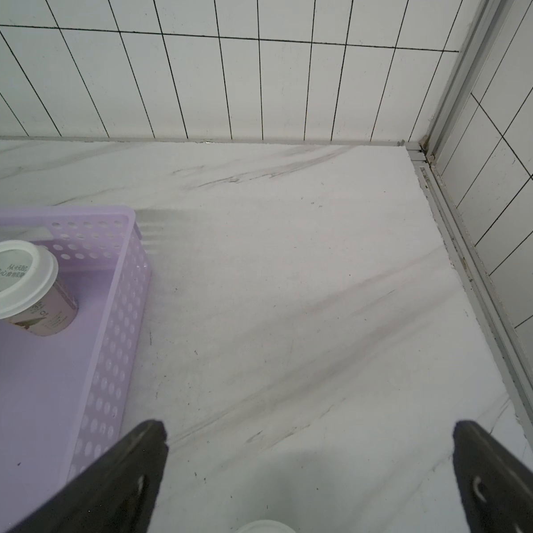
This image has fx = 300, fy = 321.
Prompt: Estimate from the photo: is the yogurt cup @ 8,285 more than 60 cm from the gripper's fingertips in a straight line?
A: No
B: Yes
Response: A

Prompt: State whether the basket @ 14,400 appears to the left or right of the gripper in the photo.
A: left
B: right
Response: A

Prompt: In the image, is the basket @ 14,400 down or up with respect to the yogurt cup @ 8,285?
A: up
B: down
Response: B

